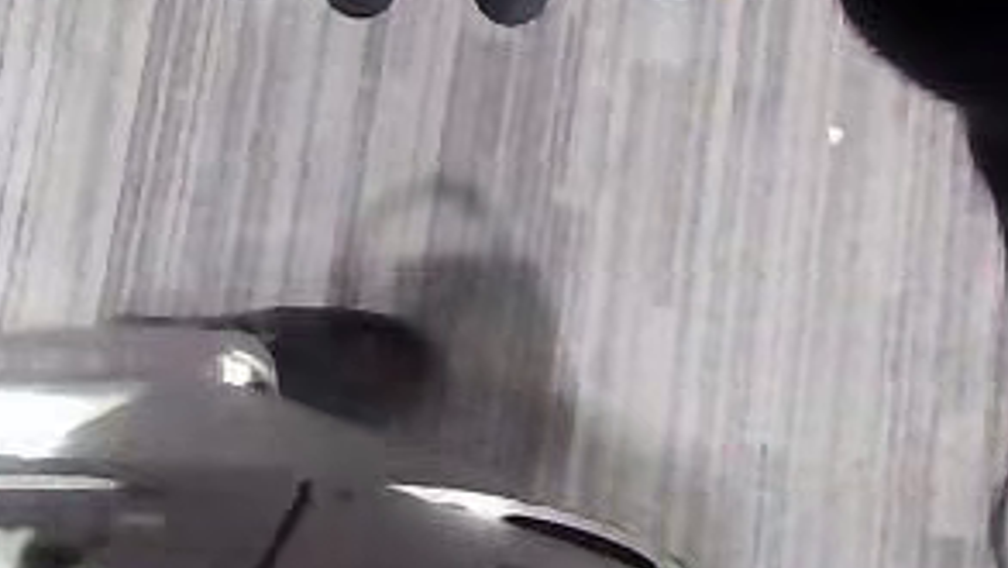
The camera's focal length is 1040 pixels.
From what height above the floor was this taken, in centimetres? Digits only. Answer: 61.2
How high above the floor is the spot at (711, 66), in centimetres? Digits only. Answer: 0.0
